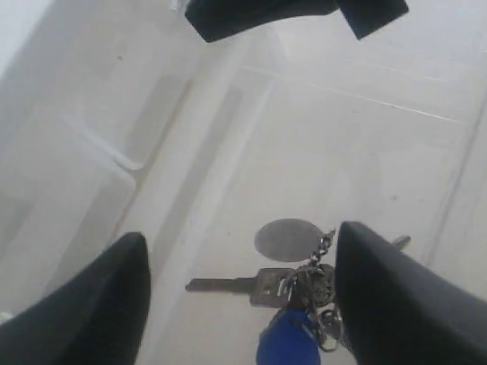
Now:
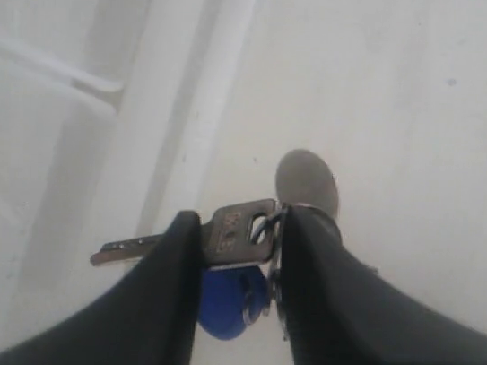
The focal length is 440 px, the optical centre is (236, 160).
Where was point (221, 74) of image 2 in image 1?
[222, 164]
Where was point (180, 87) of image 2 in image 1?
[189, 171]
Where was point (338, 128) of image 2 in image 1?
[308, 213]
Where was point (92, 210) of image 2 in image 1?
hidden
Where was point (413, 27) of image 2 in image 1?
[369, 141]
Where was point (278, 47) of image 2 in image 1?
[267, 148]
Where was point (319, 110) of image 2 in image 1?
[294, 198]
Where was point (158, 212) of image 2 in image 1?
[156, 271]
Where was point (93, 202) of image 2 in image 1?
hidden
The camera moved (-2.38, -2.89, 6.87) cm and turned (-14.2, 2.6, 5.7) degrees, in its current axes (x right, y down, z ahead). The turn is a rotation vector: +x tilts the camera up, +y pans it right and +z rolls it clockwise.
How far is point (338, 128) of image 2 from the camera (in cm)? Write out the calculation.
Match in image 1: (308, 213)
Lens distortion: small
Corrected for the turn = (308, 213) rotated by (14.2, -2.6, -5.7) degrees = (287, 97)
Disparity in x = 287 − 338 = -51 px
Pixels from centre = 287 − 236 = 51 px
Depth = (focal length × move right − pixels from centre × move ahead) / disparity = (440 × (-2.38) − 51 × 6.87) / (-51) = (-1047.2 − 350.37) / (-51) = -1397.57 / (-51) = 27.4 cm
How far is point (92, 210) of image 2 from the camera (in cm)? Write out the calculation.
Match in image 1: hidden, so can't triangulate
Estimated depth ≈ 31.8 cm
